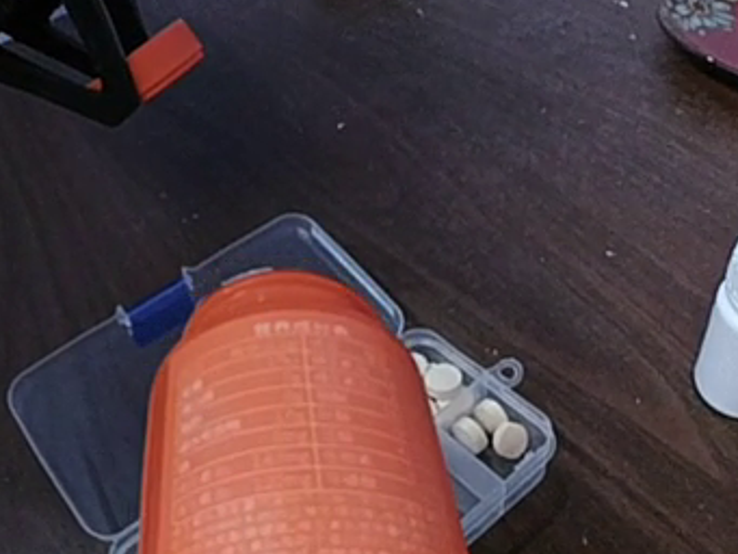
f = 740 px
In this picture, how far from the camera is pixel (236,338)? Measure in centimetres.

11.4

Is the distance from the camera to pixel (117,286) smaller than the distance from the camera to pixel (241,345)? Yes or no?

no

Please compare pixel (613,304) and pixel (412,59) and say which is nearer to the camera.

pixel (613,304)

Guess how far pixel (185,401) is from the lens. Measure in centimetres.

10.8

